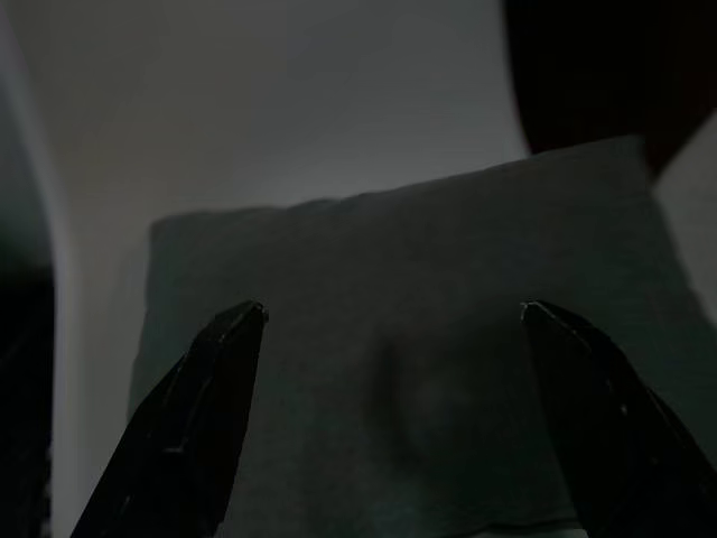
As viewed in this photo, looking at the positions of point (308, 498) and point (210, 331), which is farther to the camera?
point (308, 498)

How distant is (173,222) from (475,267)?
0.245m

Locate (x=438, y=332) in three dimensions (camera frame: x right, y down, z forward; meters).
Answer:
(0.042, 0.036, 0.254)

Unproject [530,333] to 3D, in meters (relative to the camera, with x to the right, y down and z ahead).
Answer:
(0.041, 0.016, 0.111)

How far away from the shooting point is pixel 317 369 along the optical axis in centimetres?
25.5

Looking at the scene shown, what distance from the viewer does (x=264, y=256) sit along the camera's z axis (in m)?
0.312

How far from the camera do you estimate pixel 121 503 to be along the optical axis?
6.3cm

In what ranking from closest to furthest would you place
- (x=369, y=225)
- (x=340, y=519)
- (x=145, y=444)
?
(x=145, y=444) < (x=340, y=519) < (x=369, y=225)

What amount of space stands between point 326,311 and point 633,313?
170 mm

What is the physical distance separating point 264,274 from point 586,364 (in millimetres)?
241

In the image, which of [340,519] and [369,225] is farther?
[369,225]

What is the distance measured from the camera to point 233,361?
0.300 ft

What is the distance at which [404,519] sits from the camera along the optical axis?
219 mm

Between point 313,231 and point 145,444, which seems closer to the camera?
point 145,444

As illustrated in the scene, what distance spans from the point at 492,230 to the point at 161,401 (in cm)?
24.6

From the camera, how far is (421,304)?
0.266 metres

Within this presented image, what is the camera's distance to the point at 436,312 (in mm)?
261

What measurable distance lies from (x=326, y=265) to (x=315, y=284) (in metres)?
0.015

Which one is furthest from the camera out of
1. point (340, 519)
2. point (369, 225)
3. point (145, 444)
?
point (369, 225)

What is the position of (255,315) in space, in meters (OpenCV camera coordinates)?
(-0.025, 0.011, 0.110)

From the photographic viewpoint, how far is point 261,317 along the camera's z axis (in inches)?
4.50

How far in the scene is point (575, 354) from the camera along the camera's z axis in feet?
0.295

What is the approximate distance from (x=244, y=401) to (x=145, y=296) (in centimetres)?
27.5
